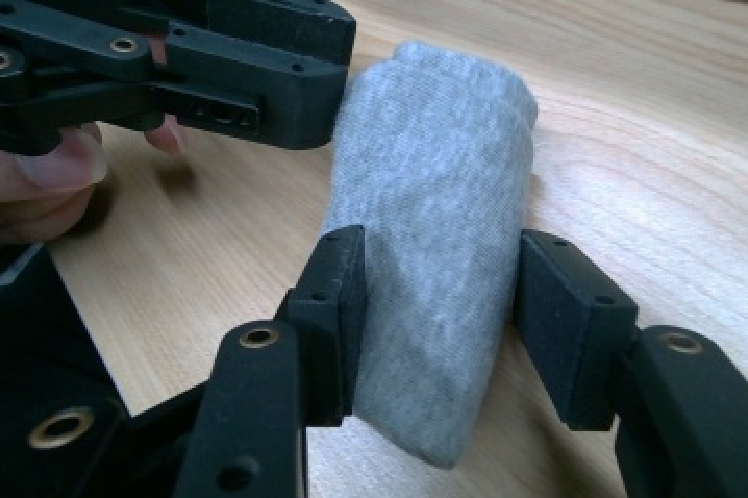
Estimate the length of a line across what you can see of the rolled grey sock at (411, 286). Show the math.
Actual size ≈ 7.7 cm
Edges: (386, 437), (450, 52)
Size in pixels = √((450 − 386)² + (437 − 52)²) = 390 px
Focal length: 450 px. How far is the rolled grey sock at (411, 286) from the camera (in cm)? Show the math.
Distance from the camera = focal length × actual size ÷ size in pixels = 450 × 7.7 ÷ 390 = 8.9 cm
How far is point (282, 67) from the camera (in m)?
0.104
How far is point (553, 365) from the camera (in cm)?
7.7
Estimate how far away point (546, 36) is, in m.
0.150
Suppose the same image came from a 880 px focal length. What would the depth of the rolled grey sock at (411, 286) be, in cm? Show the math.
Distance from the camera = focal length × actual size ÷ size in pixels = 880 × 7.7 ÷ 390 = 17.4 cm
